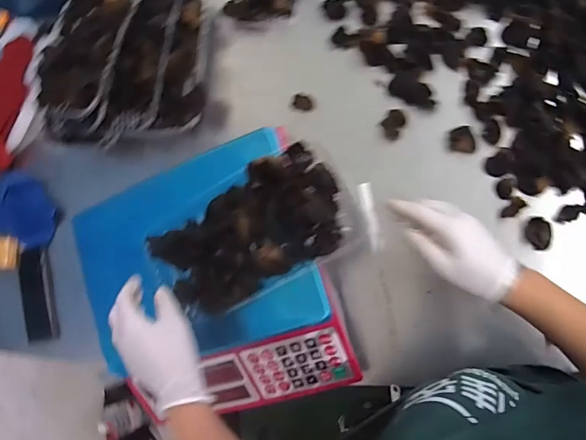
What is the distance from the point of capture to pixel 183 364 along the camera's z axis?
407 mm

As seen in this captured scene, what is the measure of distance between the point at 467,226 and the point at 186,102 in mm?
414

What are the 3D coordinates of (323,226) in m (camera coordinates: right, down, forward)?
(0.030, 0.007, 0.469)

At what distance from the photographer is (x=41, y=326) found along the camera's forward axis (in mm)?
703

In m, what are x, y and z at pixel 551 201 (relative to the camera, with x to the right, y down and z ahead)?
(0.319, -0.031, 0.516)

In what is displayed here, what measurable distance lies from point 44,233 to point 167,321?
422mm

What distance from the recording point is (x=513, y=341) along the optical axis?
1.691 feet

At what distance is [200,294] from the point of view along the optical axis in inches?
19.79

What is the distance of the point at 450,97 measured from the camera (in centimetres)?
56.7

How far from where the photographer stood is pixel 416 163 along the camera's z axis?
0.57 metres

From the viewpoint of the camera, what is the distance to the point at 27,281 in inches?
28.14

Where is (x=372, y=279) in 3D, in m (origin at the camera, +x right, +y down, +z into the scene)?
(0.100, 0.072, 0.577)

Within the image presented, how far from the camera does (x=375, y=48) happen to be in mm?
595

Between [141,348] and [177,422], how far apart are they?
7.8cm

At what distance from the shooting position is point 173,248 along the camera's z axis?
1.626ft
